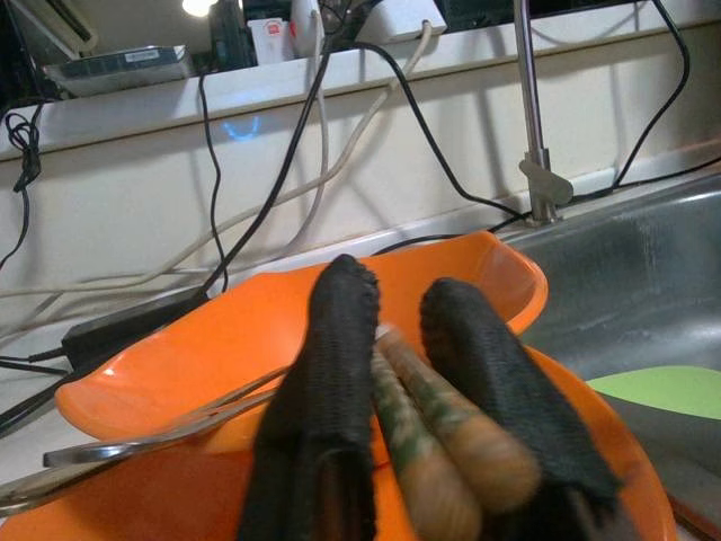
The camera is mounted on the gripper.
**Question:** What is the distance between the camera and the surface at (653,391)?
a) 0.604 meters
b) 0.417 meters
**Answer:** b) 0.417 meters

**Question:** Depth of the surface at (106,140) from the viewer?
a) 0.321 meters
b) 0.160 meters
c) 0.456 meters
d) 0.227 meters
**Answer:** c) 0.456 meters

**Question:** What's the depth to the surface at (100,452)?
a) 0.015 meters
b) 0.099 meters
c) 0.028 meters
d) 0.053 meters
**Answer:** b) 0.099 meters

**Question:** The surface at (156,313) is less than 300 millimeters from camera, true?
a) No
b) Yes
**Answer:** a) No

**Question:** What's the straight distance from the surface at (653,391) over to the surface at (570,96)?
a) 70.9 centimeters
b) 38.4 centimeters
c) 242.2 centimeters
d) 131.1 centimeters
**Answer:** b) 38.4 centimeters

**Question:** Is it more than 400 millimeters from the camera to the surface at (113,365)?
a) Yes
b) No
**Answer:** b) No

